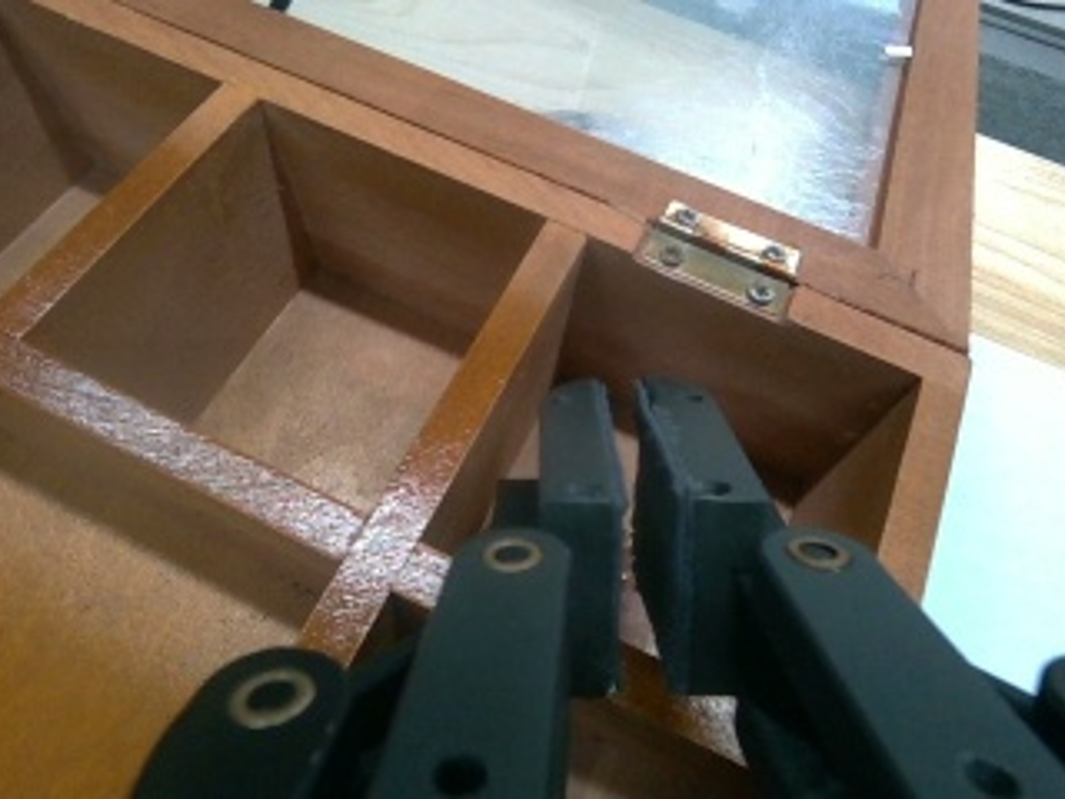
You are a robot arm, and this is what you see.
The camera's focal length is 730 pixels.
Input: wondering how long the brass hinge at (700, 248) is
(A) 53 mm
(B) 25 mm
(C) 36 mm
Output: (B)
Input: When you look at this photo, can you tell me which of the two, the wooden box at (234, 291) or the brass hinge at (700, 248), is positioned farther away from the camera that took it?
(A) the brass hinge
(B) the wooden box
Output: (B)
